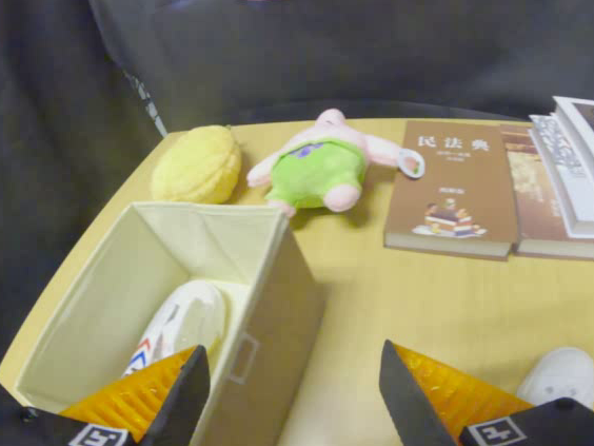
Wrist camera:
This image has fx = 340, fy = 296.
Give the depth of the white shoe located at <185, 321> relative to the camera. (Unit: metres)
0.373 metres
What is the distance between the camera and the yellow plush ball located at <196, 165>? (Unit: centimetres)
54.8 centimetres
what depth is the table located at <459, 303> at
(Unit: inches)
13.9 inches
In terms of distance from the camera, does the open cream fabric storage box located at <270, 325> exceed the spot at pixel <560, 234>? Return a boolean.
false
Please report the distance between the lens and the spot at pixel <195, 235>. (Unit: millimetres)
373 millimetres
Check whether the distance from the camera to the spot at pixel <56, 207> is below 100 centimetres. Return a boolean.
true
